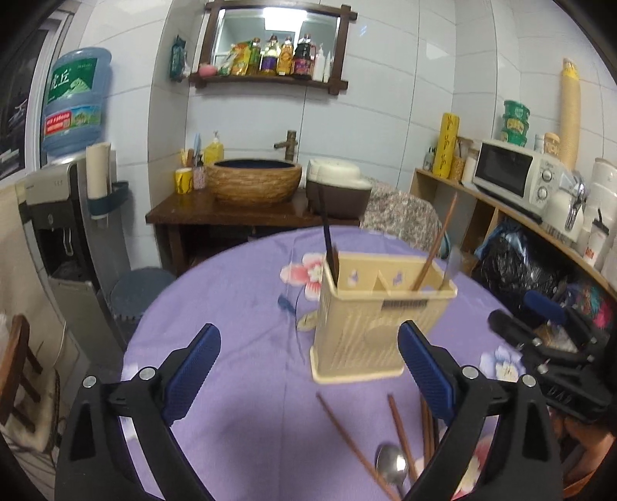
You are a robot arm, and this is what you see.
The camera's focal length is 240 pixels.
1. how far is point (416, 369) from the beige utensil holder near (370, 320) in real life
Around 5.1 in, point to point.
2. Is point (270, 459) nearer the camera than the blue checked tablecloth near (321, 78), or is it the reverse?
The camera can't see the blue checked tablecloth from here.
3. Locate a brown chopstick with one point.
(437, 240)
